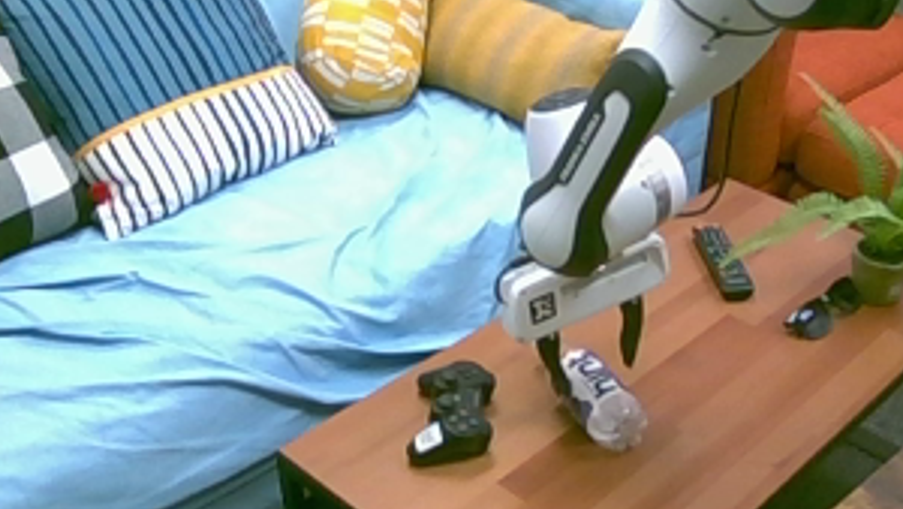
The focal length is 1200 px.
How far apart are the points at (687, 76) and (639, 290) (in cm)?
39.6
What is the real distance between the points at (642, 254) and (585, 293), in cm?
7.9
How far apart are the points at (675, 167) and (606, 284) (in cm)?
19.6
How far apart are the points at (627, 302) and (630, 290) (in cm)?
2.0
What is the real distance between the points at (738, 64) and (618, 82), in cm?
9.8
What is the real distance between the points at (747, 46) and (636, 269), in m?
0.398
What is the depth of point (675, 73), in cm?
97.0
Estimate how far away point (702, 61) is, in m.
0.963
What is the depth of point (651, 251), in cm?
131.2
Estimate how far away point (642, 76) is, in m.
0.974
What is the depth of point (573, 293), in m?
1.288
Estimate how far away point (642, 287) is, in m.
1.330
